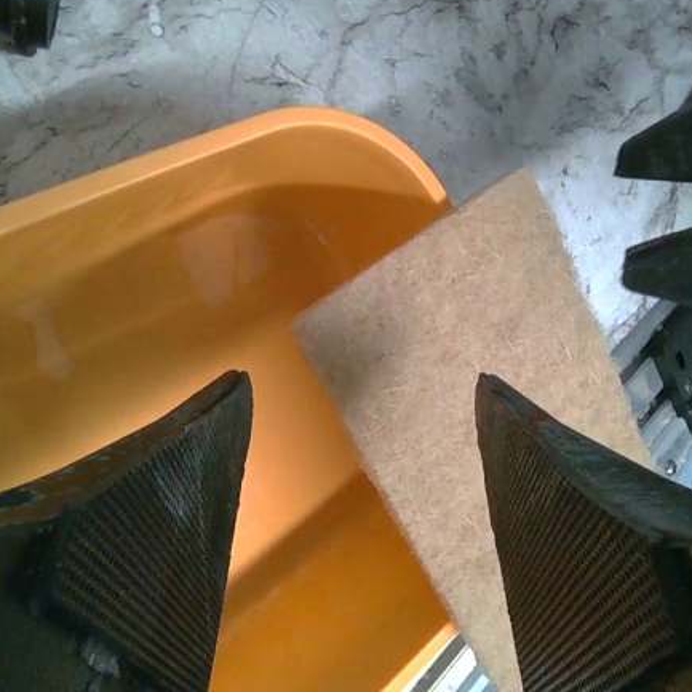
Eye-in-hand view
So if I just push forward from here, do I pass within 2 centimeters of the brown cloth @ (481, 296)? Answer yes or no.
=> No
Along the line the hand is pointing, how far ahead of the fingertips does the brown cloth lie?
=> 4.3 centimeters
